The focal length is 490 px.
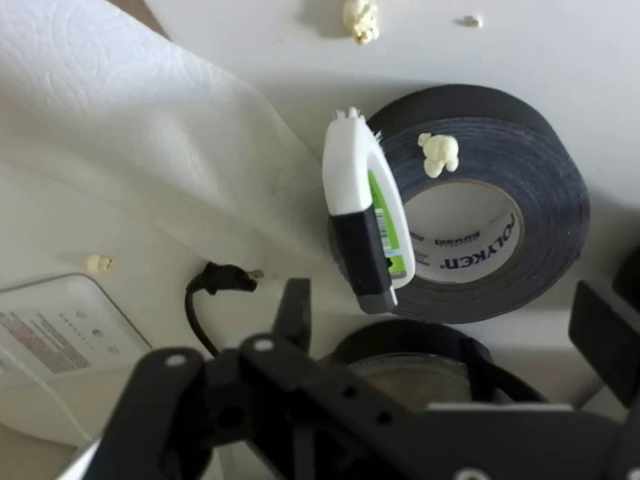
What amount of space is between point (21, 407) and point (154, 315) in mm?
238

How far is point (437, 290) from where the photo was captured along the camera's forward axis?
33.4 cm

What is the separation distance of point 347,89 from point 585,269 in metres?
0.224

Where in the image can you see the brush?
[360,220]

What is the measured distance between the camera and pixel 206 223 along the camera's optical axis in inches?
14.80

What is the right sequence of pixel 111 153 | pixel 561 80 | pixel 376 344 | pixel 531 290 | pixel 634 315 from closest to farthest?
1. pixel 634 315
2. pixel 561 80
3. pixel 531 290
4. pixel 111 153
5. pixel 376 344

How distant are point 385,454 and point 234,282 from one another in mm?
329

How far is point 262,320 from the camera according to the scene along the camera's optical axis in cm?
44.3

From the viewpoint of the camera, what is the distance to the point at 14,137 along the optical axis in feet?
1.174

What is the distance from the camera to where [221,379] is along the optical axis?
0.112 meters

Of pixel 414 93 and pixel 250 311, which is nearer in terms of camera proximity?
pixel 414 93

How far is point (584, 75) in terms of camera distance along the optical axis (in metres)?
0.276

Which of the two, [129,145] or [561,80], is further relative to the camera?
[129,145]

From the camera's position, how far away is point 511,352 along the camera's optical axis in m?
0.427

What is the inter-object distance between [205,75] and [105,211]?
150 mm

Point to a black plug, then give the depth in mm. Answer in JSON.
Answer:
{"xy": [223, 277], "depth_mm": 393}

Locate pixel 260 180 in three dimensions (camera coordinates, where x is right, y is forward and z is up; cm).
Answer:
(-4.1, 34.4, 4.2)

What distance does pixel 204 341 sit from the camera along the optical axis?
0.463 metres

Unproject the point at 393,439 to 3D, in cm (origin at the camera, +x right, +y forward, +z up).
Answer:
(1.2, 7.7, -3.2)

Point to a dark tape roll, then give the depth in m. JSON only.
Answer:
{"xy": [543, 194], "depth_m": 0.276}

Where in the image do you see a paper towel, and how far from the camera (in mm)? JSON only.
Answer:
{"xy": [184, 147], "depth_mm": 337}
